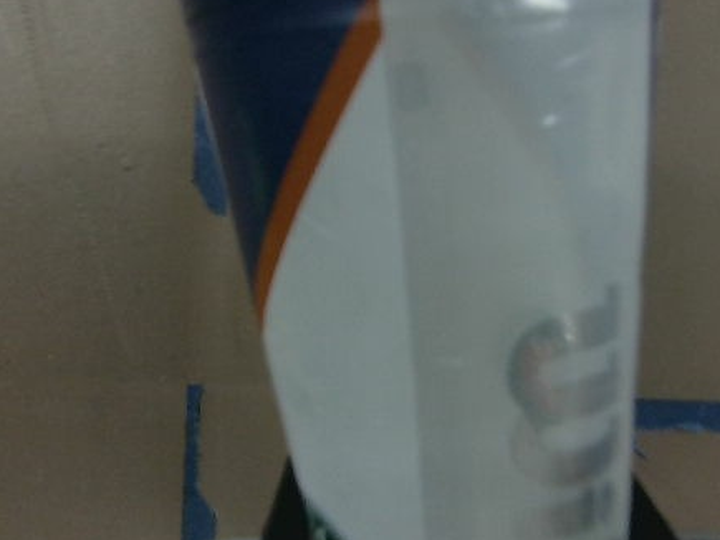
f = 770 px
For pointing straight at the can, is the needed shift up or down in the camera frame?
Nudge it up.
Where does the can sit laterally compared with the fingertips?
0.8 centimeters to the left to line up with the can.
